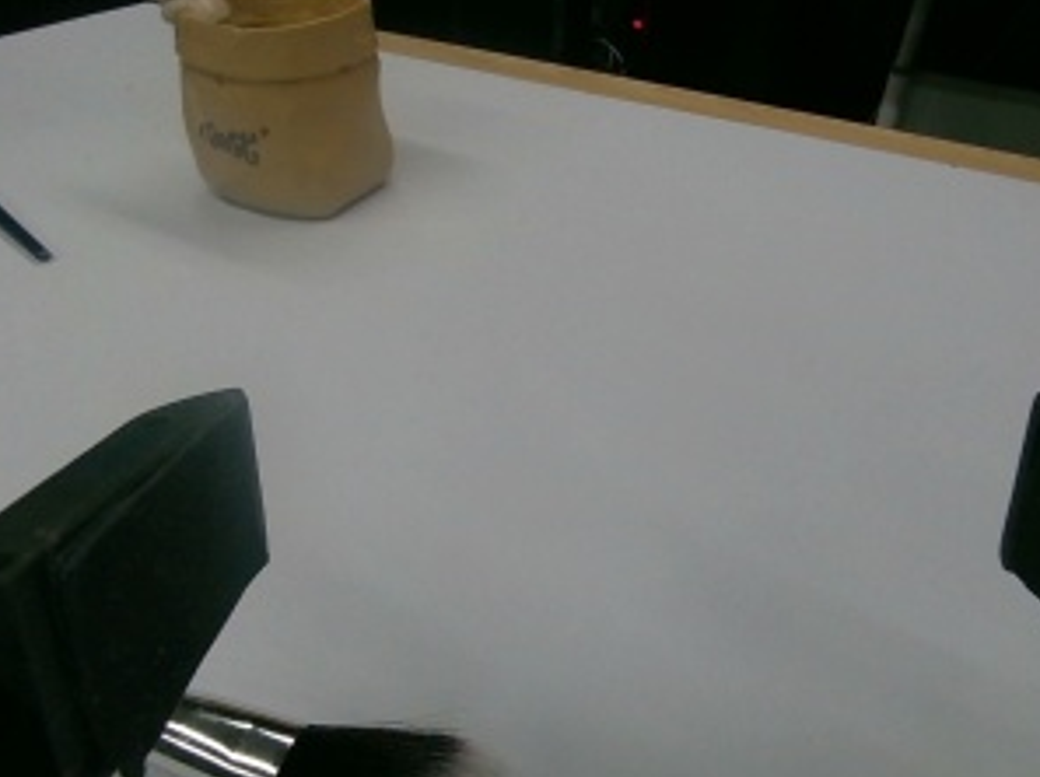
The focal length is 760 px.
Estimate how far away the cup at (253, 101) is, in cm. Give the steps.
True size ≈ 7.9 cm
Edge pixels: (182, 108), (377, 89)
Size in pixels = √((377 - 182)² + (108 - 89)²) = 196 px
Depth = focal length · true size / size in pixels = 760 · 7.9 / 196 = 30.6 cm
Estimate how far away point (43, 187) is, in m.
0.340
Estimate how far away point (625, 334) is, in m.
0.258
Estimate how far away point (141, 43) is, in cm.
51.2
